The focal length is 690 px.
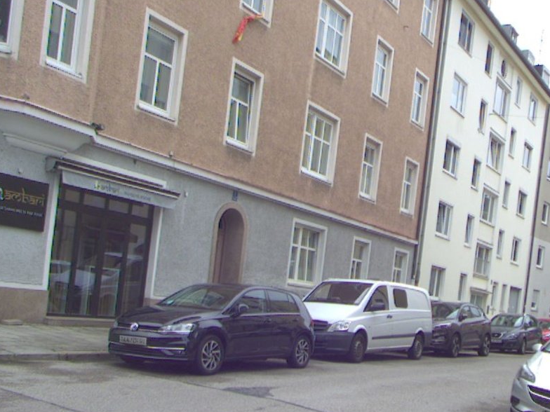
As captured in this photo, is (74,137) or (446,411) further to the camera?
(74,137)

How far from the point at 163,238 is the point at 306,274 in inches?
258

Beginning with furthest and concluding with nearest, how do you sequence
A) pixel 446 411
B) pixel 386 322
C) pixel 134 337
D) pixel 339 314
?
pixel 386 322 → pixel 339 314 → pixel 134 337 → pixel 446 411

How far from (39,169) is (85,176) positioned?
0.85 m

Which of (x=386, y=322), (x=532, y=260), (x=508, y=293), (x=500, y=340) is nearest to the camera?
(x=386, y=322)

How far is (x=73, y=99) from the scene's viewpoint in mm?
13974

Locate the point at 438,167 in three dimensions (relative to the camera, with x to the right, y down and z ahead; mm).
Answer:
(7039, -1583, 29606)

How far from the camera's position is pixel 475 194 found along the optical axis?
33457mm

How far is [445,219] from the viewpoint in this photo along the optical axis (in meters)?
30.9

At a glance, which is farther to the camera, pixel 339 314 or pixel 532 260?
pixel 532 260

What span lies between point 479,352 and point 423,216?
8.14 metres

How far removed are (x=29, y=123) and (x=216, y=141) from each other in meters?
5.57

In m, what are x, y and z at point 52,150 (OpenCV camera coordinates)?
(-4.25, -0.97, 14.08)

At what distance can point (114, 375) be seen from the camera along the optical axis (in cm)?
966

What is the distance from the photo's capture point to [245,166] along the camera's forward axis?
1899 cm

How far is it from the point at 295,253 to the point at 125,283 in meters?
6.65

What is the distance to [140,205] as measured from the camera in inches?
667

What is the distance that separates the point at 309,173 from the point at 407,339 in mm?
6945

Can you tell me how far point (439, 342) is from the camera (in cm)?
1917

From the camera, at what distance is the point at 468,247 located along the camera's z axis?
33132 millimetres

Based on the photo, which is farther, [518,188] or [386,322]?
[518,188]

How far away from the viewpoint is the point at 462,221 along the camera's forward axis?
3226 centimetres

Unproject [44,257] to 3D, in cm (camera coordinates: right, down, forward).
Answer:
(-449, 101, 1403)
